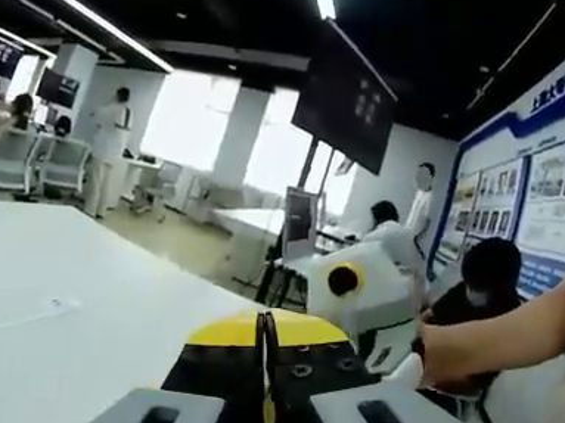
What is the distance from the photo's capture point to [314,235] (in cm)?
126.5

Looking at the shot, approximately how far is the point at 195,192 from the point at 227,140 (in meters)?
1.037

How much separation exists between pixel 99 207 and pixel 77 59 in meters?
3.652

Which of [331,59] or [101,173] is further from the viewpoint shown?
[101,173]

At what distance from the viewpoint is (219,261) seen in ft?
11.854

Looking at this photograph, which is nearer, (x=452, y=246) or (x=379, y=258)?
(x=379, y=258)

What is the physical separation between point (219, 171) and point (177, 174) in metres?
0.695

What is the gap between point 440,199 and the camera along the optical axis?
439.5 cm

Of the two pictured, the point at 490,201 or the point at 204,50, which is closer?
the point at 490,201

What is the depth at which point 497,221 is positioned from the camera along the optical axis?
2372 millimetres

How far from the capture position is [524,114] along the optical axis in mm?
2138

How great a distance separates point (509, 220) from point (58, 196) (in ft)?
14.746

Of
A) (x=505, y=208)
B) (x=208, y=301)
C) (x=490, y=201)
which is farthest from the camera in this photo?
(x=490, y=201)

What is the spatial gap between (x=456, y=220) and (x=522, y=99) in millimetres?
1800

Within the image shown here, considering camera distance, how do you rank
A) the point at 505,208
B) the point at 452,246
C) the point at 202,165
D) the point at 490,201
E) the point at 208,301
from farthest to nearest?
the point at 202,165 → the point at 452,246 → the point at 490,201 → the point at 505,208 → the point at 208,301

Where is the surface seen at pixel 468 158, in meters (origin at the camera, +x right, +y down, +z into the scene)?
(2.578, -0.640, 3.722)

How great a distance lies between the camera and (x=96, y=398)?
30.8cm

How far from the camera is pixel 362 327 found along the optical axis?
7.91 inches

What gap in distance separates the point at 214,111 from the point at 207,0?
2361 mm

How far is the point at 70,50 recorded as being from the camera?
451.4 centimetres

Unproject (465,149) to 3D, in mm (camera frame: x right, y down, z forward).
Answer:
(2676, -803, 3921)

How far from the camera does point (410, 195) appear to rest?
4487 millimetres

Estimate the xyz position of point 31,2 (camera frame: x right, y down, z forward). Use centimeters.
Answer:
(-417.8, -328.9, 298.9)
